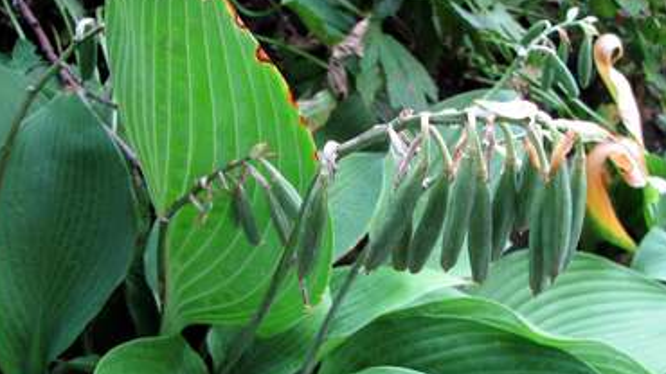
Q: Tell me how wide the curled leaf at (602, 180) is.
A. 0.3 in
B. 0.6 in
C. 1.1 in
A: C
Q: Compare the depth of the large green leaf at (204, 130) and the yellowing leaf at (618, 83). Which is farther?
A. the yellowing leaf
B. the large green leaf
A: A
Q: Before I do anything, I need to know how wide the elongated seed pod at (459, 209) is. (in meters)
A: 0.007 m.
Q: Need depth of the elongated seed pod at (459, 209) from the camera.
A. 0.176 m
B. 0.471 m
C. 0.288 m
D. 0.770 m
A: B
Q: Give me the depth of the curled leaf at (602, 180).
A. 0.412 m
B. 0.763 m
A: B
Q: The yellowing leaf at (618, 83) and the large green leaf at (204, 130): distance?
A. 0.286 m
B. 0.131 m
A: A
